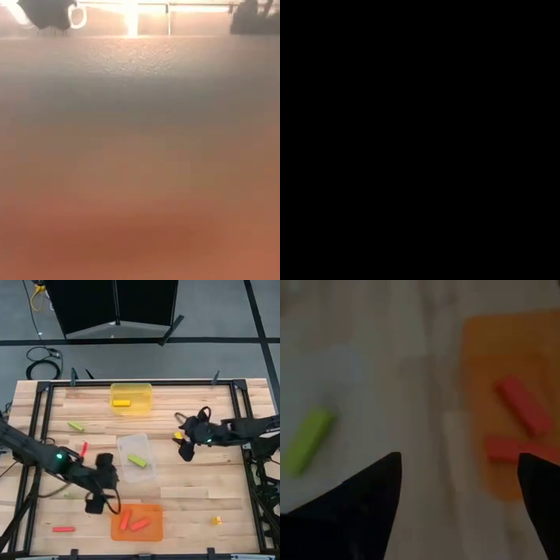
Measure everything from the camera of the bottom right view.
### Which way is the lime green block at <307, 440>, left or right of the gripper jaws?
left

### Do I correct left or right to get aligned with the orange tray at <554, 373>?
right

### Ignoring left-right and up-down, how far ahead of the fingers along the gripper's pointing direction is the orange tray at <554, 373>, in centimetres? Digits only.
20.7

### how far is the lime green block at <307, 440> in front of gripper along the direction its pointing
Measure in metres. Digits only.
0.151

